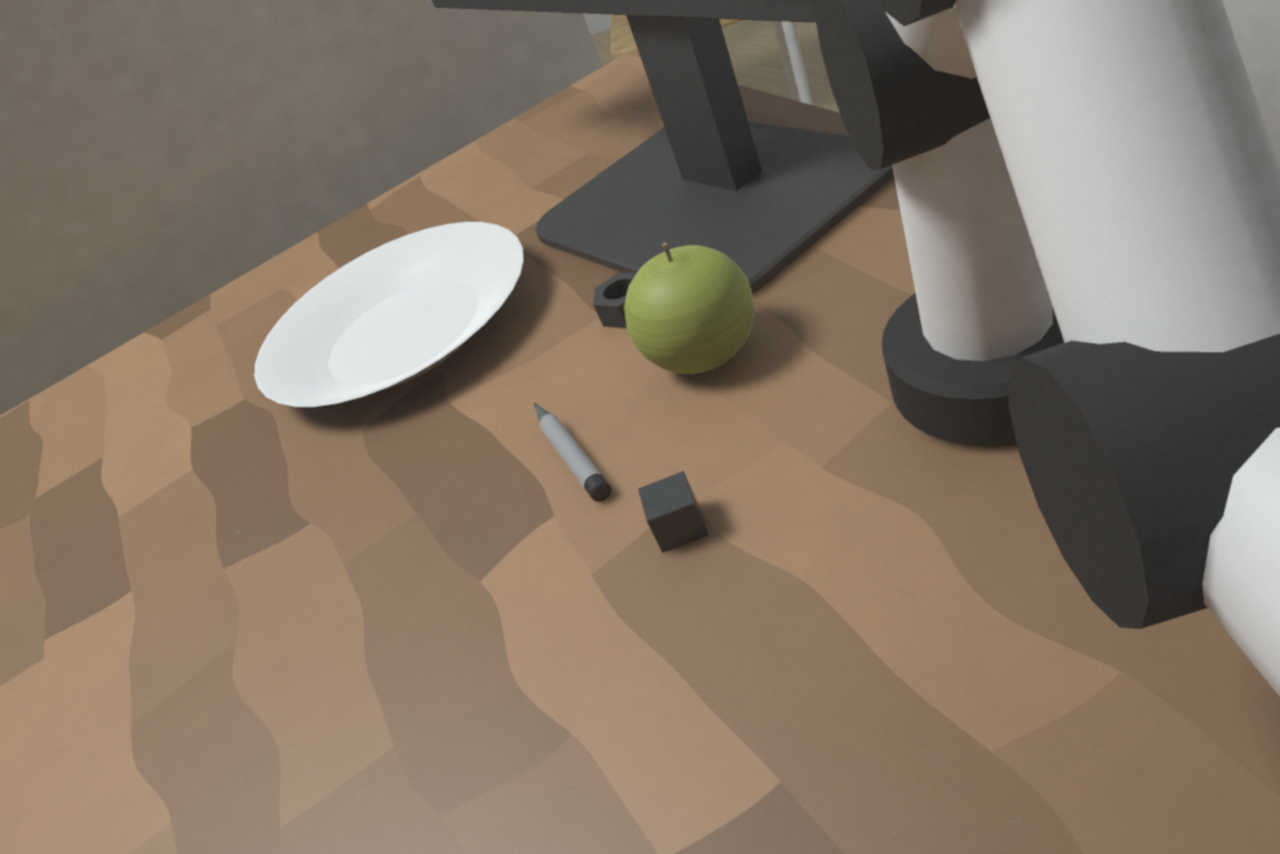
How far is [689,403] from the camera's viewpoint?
49.1cm

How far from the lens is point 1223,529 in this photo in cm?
19.3

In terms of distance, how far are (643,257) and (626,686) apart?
0.306 m

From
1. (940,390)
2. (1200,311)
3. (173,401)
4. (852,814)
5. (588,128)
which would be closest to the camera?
(1200,311)

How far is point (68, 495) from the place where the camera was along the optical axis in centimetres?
64.4

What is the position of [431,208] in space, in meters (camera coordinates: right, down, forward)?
(-0.176, -0.184, 0.796)

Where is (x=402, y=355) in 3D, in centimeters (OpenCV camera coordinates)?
(-15.6, -4.7, 62.1)

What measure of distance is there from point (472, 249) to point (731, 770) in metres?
0.450

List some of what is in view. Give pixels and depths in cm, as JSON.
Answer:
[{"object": "monitor", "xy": [709, 151], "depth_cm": 61.2}, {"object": "marker", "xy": [573, 455], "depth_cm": 47.4}]

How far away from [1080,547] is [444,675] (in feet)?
0.897

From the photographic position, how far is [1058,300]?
22.8cm

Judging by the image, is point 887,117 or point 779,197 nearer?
point 887,117

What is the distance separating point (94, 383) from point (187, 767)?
1.506 ft

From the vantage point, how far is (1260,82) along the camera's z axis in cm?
75.7

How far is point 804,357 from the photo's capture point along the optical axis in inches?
19.18

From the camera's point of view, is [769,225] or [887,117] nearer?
[887,117]

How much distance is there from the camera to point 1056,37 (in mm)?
209

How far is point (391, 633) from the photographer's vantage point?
1.448ft
